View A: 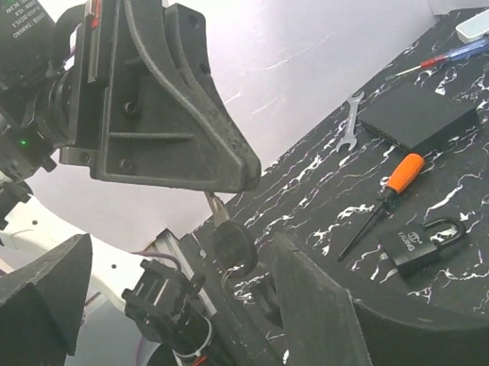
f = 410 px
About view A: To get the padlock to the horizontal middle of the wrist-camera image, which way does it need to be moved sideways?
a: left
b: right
a
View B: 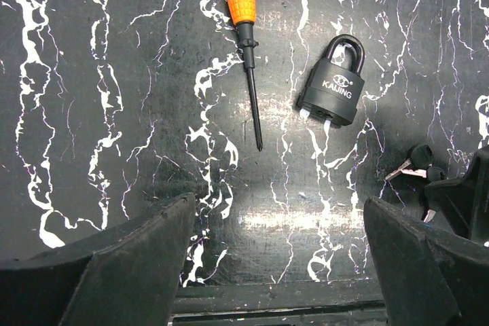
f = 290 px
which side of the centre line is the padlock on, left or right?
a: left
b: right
b
